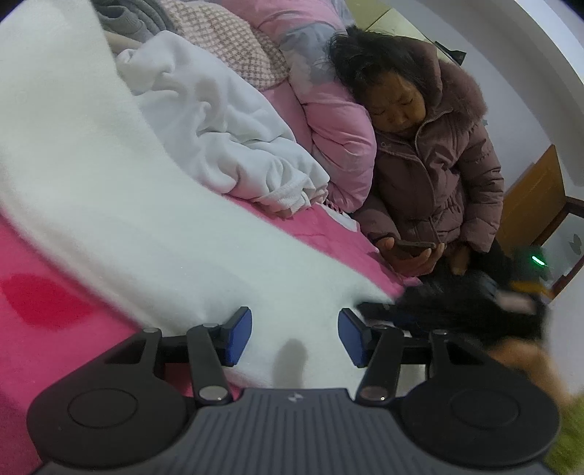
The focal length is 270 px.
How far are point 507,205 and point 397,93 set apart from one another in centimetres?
200.3

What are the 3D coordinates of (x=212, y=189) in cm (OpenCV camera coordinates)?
(-7.6, -5.8, 24.4)

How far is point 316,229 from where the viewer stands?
1.208 feet

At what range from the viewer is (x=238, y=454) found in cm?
4.1

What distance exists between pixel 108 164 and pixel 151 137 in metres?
0.058

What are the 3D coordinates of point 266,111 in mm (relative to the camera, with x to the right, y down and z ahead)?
(-33, -170, 301)

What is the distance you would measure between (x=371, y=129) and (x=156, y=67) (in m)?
0.413

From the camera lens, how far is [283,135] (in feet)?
1.116

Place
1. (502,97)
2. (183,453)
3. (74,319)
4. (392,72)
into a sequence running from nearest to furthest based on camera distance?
(183,453)
(74,319)
(392,72)
(502,97)

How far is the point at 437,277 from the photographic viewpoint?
0.632 metres

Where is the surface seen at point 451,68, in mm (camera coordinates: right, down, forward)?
(365, -422, 443)

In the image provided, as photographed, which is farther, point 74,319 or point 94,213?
point 94,213

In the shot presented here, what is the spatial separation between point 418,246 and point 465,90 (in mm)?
393

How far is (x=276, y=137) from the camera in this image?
12.98 inches

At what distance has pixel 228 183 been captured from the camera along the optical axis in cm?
25.6

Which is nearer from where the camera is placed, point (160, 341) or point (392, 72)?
point (160, 341)

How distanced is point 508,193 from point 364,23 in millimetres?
1750

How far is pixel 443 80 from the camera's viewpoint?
45.1cm

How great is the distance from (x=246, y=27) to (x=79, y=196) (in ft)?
1.545

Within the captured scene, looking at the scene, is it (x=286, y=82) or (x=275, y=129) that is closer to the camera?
(x=275, y=129)

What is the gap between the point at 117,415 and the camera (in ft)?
0.146

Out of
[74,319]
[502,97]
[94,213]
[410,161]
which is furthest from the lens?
[502,97]

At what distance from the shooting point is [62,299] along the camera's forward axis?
86mm
